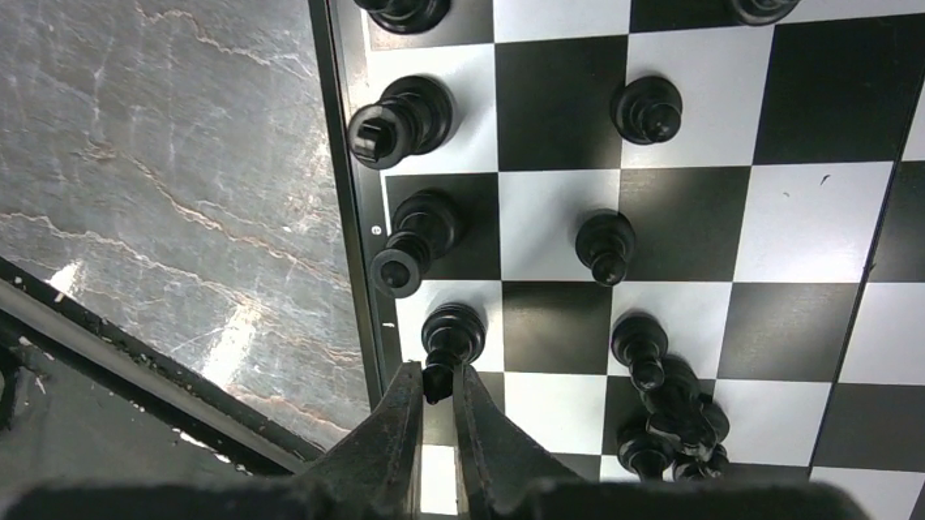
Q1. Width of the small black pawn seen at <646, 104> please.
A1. My estimate is 16 mm.

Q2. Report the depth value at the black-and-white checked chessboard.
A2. Somewhere near 141 mm.

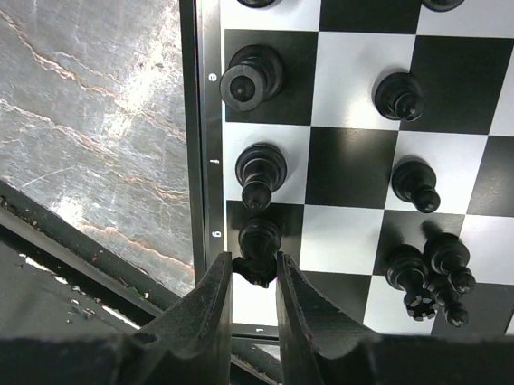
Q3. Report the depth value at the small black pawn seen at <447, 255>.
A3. Somewhere near 153 mm.

